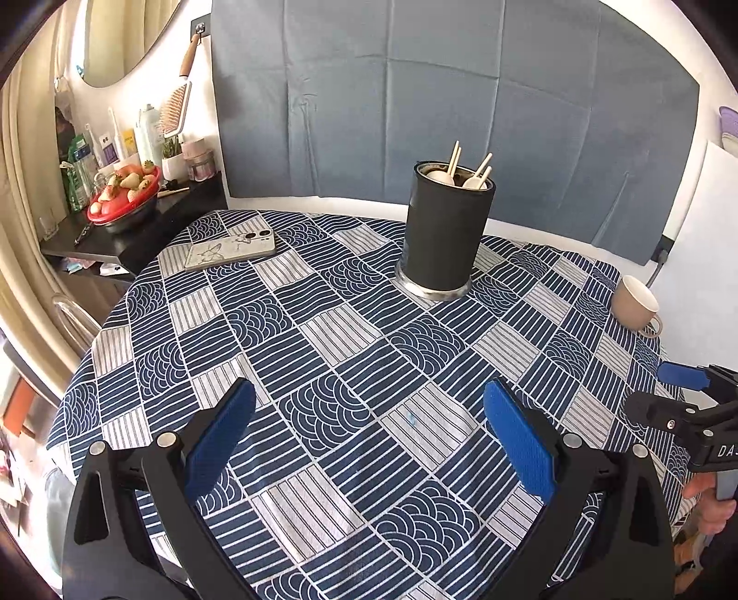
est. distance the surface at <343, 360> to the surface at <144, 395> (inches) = 9.7
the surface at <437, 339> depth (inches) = 13.1
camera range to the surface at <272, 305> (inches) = 14.0
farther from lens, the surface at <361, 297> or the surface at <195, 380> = surface at <361, 297>
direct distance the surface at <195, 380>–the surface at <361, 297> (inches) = 9.3
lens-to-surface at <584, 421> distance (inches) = 9.6
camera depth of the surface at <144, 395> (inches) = 9.5
